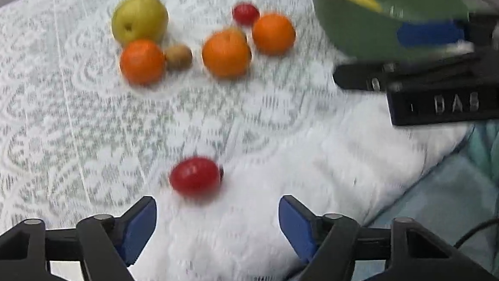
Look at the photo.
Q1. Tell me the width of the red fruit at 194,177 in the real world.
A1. ~3.4 cm.

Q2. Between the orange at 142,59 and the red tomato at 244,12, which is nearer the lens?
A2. The orange.

